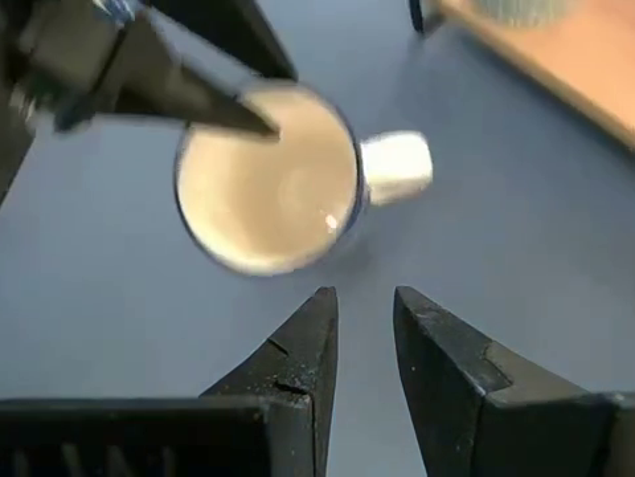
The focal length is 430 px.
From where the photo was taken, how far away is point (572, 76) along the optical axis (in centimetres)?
23.0

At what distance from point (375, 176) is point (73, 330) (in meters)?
0.286

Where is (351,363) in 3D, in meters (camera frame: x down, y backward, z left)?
(0.080, -0.275, -0.022)

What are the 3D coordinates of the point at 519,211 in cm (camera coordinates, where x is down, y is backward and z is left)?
(-1.7, -26.6, -12.8)

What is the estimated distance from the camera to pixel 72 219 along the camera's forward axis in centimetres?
37.7

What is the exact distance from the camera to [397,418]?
0.258 metres

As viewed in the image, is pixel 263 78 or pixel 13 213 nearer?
pixel 263 78

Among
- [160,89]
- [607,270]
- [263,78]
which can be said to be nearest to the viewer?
[160,89]

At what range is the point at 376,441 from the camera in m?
0.259

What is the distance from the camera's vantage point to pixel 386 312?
0.905ft

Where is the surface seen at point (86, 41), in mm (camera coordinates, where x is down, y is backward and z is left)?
(-59, -131, 69)

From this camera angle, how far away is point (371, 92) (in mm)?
319

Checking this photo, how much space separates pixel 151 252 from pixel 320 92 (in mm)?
183

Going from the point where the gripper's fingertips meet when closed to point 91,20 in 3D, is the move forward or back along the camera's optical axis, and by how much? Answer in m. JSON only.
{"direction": "forward", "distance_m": 0.023}

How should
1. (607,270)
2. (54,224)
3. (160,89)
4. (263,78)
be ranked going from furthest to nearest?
(54,224), (607,270), (263,78), (160,89)

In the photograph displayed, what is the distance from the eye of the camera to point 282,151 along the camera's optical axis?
198 mm

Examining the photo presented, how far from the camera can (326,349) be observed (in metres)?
0.075

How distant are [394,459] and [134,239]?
10.00 inches

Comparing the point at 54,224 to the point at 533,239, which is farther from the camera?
the point at 54,224

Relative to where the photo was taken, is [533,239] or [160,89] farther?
[533,239]

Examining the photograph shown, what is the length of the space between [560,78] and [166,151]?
0.293m

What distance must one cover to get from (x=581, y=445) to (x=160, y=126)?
0.387 meters

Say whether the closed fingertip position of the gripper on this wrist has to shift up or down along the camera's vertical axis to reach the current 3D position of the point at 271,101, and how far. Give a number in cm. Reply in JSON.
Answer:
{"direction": "up", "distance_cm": 8.0}

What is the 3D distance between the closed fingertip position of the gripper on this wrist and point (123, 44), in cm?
11.2

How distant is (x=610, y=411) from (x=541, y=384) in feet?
0.084

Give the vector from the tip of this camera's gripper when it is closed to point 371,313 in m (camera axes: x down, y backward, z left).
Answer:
(0.030, -0.170, -0.020)

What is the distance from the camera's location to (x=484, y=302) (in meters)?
0.260
